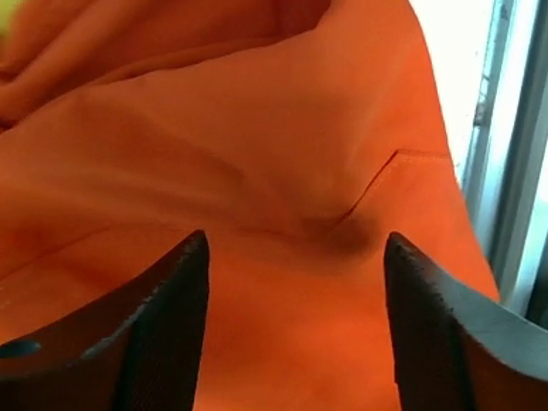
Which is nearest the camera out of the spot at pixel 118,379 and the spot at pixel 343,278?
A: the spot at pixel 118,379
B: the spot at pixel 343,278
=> A: the spot at pixel 118,379
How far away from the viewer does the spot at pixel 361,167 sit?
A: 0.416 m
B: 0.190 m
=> B: 0.190 m
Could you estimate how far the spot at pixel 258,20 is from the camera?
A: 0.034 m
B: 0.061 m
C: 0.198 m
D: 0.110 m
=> C: 0.198 m
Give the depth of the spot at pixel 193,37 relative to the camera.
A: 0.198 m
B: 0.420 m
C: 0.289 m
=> A: 0.198 m
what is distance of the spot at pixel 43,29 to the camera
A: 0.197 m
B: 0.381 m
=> A: 0.197 m
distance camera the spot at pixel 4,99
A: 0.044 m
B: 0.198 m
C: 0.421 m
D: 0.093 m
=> B: 0.198 m
